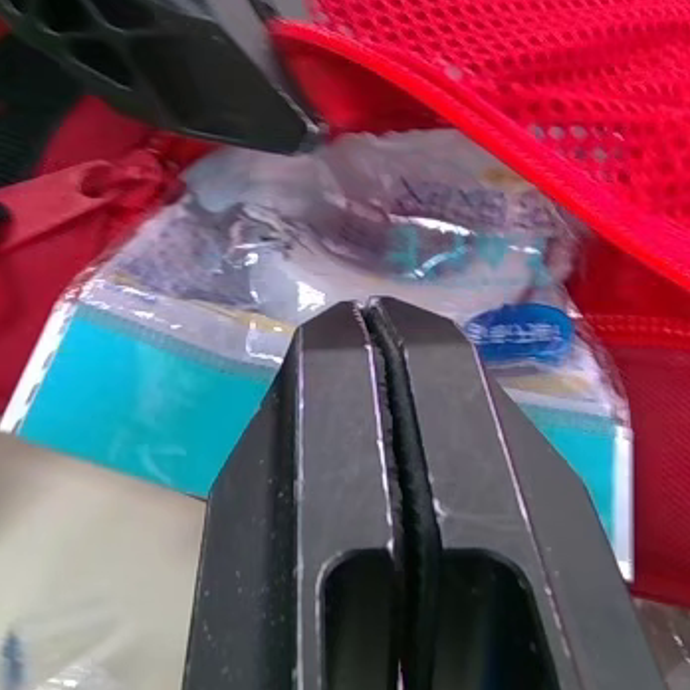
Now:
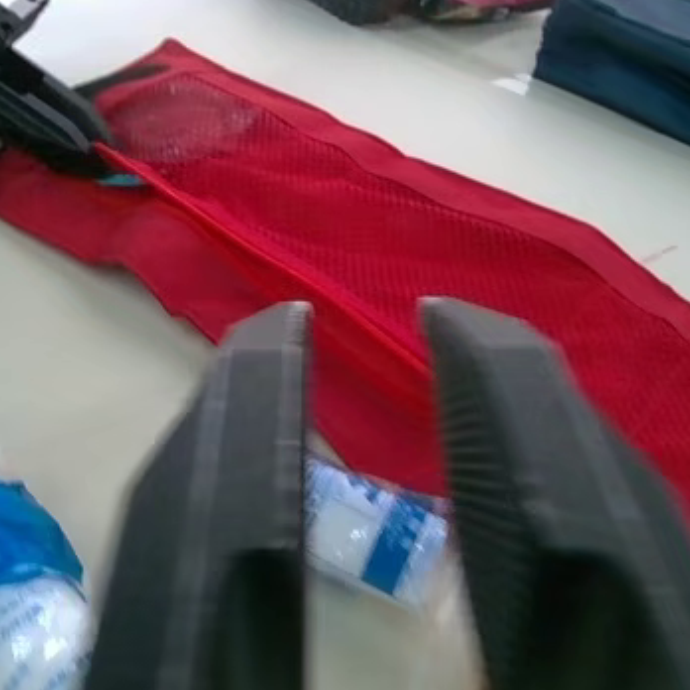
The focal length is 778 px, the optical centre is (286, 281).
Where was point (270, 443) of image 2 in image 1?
on the gripper
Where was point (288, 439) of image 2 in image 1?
on the gripper
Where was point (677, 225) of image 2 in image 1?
out of view
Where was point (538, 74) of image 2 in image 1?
out of view
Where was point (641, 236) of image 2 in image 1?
out of view
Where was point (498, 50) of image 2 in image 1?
out of view
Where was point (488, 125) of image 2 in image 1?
out of view
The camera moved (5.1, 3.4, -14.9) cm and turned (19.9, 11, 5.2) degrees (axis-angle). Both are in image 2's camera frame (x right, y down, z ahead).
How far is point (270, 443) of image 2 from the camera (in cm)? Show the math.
In image 1: it moves with the camera, so can't triangulate
Estimated depth: about 6.7 cm
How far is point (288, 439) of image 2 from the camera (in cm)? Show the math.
In image 1: it moves with the camera, so can't triangulate
Estimated depth: about 6.8 cm
